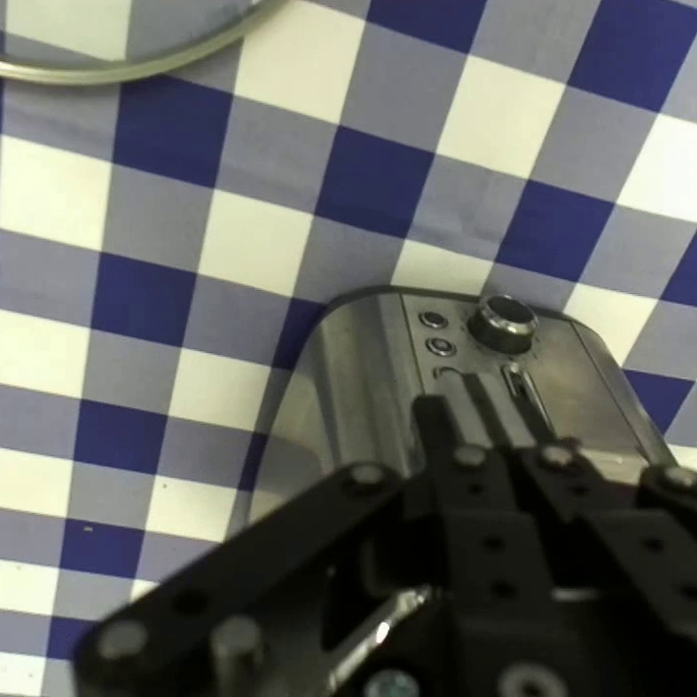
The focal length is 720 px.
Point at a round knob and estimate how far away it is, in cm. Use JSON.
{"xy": [501, 324], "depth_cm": 29.1}
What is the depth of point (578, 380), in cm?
29.0
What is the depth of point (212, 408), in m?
0.370
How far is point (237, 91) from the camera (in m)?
0.292
